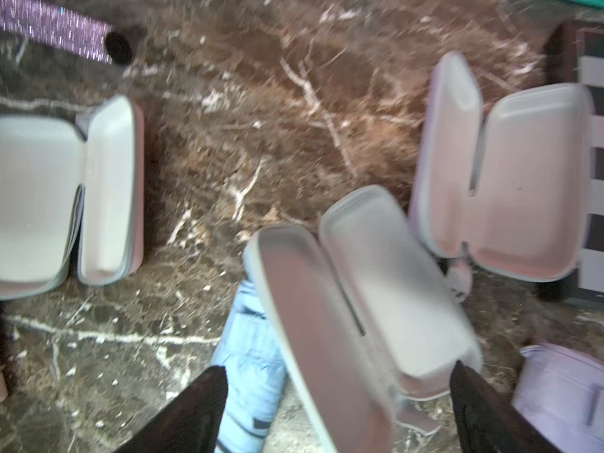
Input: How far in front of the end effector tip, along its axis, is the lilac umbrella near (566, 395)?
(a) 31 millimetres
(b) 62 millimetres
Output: (b) 62 millimetres
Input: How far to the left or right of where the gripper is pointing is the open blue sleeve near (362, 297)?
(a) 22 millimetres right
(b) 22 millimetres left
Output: (a) 22 millimetres right
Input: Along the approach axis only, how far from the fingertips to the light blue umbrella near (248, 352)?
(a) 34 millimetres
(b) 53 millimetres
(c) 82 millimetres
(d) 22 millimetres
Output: (c) 82 millimetres
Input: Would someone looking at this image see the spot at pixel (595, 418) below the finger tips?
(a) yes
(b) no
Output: (a) yes
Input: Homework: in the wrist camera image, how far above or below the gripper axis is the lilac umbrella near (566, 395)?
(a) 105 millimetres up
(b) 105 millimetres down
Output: (b) 105 millimetres down
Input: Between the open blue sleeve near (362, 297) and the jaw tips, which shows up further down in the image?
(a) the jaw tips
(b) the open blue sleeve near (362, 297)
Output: (a) the jaw tips
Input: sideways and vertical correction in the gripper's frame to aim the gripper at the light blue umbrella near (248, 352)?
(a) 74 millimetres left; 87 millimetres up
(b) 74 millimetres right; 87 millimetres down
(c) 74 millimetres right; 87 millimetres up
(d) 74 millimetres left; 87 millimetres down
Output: (d) 74 millimetres left; 87 millimetres down
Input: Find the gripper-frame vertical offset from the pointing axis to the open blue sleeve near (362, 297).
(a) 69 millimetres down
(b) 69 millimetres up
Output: (a) 69 millimetres down
